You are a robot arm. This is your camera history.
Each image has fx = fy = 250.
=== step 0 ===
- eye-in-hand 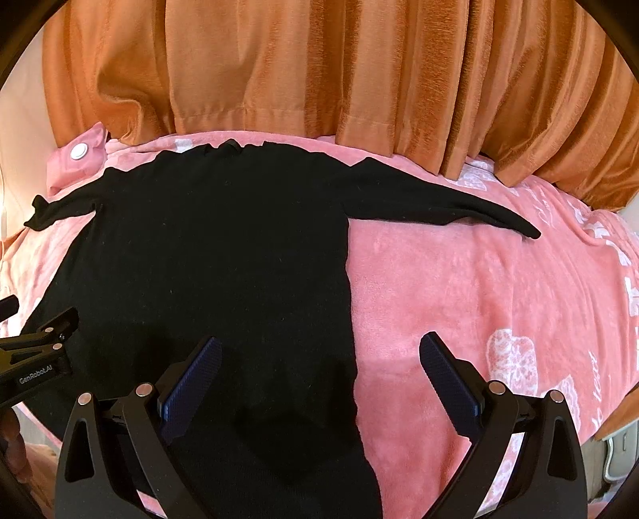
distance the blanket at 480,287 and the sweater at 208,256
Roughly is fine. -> 0.34 m or so.
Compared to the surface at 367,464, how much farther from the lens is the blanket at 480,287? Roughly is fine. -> About 0.12 m.
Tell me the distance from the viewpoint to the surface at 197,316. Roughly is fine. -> Around 0.23 m.
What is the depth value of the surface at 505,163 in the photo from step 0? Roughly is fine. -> Around 0.48 m.
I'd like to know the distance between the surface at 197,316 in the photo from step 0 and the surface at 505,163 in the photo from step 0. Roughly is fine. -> Straight line: 0.75 m.
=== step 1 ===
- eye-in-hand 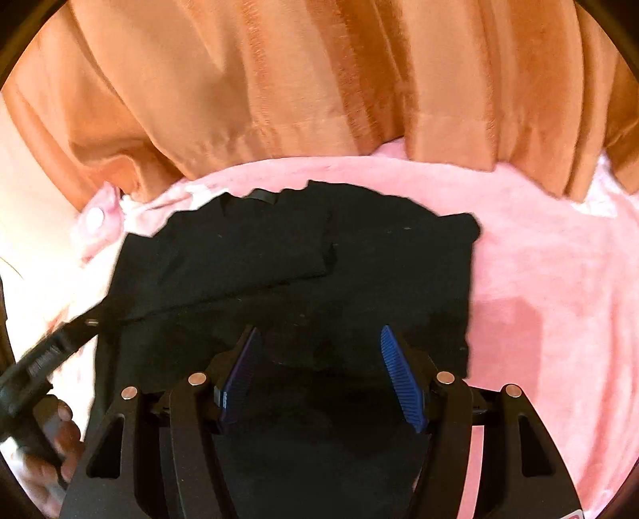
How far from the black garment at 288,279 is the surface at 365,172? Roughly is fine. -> About 0.17 m.
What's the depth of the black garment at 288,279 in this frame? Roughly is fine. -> Around 0.22 m.
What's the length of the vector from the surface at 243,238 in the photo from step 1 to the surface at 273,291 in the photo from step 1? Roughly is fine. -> Approximately 0.08 m.
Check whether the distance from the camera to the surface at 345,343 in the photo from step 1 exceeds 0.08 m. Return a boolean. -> True
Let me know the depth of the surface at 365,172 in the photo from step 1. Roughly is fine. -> The depth is 0.29 m.
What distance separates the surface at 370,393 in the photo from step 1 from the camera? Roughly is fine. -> It's roughly 0.16 m from the lens.
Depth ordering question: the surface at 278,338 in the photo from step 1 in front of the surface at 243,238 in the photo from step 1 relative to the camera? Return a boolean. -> True
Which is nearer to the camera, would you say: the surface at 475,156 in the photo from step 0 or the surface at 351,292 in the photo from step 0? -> Going with the surface at 351,292 in the photo from step 0.
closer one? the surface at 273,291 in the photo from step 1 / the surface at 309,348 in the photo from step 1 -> I'd say the surface at 309,348 in the photo from step 1.
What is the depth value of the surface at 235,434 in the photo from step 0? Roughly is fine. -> I'd say 0.16 m.
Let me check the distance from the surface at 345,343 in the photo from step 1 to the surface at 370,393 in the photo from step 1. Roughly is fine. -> Roughly 0.04 m in a straight line.
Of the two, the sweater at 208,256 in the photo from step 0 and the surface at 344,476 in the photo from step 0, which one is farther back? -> The farther one is the sweater at 208,256 in the photo from step 0.
